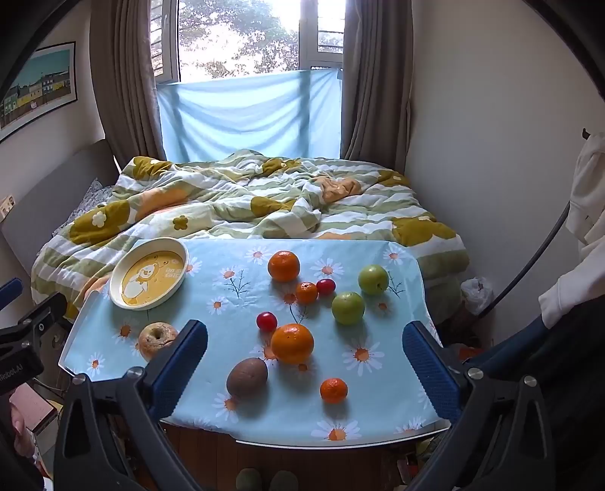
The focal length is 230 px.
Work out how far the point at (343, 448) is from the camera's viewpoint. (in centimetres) 21.1 centimetres.
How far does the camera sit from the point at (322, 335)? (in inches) 13.6 inches.
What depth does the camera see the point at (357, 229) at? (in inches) 31.1 inches.
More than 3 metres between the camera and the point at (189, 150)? No.
